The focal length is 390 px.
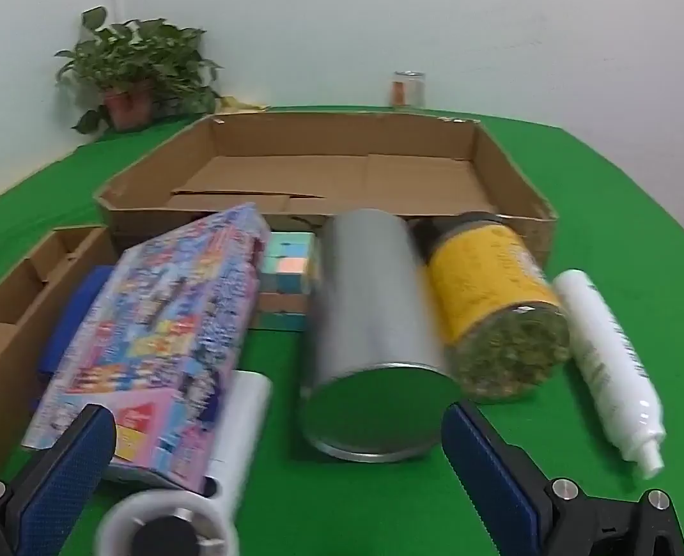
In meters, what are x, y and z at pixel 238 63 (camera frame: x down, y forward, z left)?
(-0.633, 0.995, 0.279)

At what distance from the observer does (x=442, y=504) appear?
0.205m

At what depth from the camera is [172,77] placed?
0.912 meters

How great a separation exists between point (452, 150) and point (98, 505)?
24.98 inches

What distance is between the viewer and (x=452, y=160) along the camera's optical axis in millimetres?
603

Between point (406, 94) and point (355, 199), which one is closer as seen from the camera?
point (355, 199)

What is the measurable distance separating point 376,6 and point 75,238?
949 mm

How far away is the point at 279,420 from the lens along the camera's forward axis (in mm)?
251

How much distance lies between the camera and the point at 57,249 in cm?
35.2

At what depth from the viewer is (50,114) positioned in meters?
0.786

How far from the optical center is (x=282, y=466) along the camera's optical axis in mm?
223

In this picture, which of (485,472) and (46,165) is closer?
(485,472)

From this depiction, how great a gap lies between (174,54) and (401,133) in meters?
0.734

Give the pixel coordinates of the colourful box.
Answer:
(162, 339)

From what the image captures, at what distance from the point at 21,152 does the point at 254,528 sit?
1051mm

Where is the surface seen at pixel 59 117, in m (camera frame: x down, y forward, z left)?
(-0.470, 0.825, 0.774)

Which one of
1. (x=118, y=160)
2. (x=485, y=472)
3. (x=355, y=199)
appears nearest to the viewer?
(x=485, y=472)

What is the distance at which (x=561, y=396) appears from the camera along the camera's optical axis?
258mm
